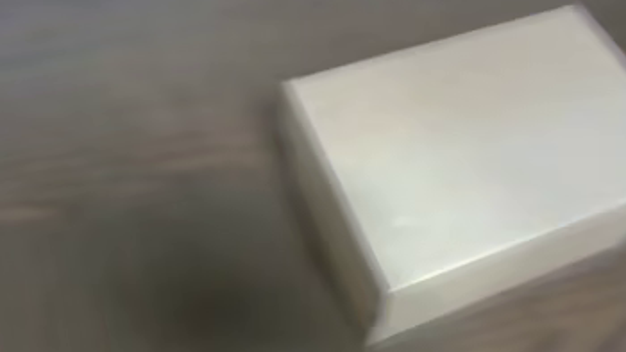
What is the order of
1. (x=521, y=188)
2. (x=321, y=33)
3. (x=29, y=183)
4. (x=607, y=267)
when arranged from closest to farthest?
(x=521, y=188), (x=607, y=267), (x=29, y=183), (x=321, y=33)

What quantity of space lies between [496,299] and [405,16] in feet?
0.843

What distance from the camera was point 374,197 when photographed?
286 mm

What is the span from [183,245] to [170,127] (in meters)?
0.098

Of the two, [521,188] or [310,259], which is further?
[310,259]

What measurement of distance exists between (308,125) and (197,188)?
128mm

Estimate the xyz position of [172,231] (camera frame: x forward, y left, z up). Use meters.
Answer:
(0.387, 0.093, -0.037)

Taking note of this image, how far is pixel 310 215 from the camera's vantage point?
39.5cm

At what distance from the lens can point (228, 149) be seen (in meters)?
0.424

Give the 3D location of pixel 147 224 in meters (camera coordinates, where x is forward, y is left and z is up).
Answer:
(0.390, 0.110, -0.033)

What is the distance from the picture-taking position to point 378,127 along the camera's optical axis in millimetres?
309

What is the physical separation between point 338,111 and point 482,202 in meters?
0.089

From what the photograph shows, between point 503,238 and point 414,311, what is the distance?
0.064 m

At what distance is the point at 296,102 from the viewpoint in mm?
320

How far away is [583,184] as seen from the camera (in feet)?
0.960

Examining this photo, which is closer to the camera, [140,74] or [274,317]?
[274,317]

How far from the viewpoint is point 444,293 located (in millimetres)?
305

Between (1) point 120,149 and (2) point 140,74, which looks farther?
(2) point 140,74

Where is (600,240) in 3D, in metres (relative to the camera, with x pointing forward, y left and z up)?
(0.346, -0.176, -0.039)

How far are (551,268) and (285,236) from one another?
177 mm

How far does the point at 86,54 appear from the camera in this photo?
47.0 centimetres

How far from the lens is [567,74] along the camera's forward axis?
334 mm

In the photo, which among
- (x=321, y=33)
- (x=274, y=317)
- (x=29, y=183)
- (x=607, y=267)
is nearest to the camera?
(x=274, y=317)
